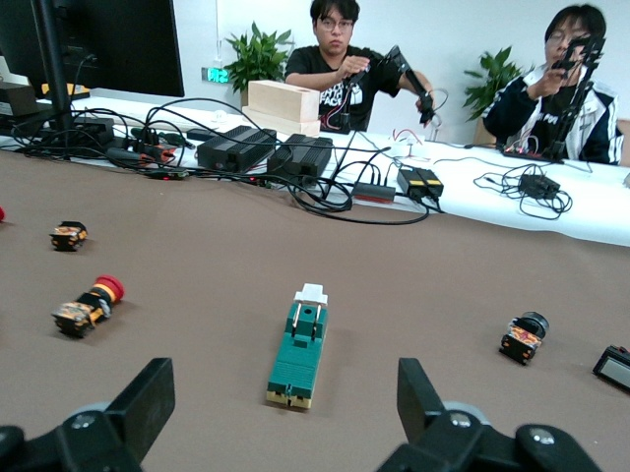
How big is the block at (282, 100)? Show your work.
Real size ≈ 25.5 cm
Opposite edges: (248, 93), (318, 109)
Apparent size = √((318 − 248)² + (109 − 93)²) = 72 px
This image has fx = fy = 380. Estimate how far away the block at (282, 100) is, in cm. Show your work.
Depth = focal length × real size / apparent size = 380 × 25.5 / 72 = 134.6 cm
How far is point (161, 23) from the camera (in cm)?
86.4
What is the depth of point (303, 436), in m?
0.348
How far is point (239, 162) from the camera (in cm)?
90.0
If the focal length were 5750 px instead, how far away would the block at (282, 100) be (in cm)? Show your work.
Depth = focal length × real size / apparent size = 5750 × 25.5 / 72 = 2036.5 cm
